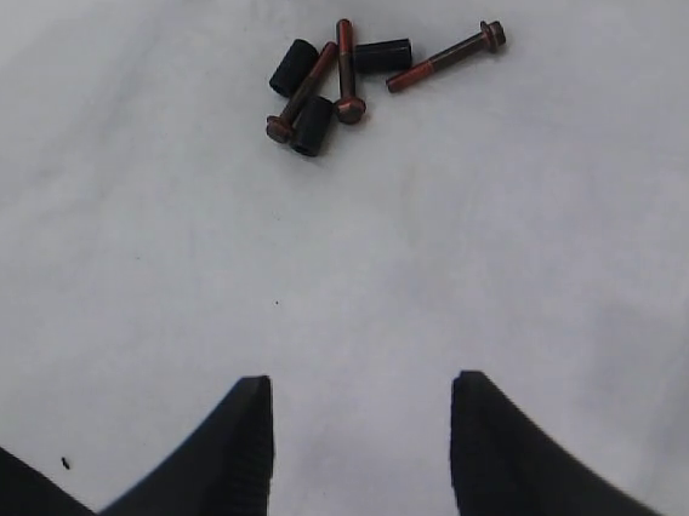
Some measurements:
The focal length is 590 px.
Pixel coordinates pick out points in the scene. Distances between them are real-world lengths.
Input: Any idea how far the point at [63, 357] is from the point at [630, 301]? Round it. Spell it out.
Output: Thirty-two centimetres
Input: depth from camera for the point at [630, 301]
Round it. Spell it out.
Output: Thirty centimetres
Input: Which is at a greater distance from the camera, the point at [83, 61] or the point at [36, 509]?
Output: The point at [83, 61]
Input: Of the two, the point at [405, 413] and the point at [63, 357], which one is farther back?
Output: The point at [63, 357]
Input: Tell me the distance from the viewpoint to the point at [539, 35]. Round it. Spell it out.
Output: Thirty-four centimetres
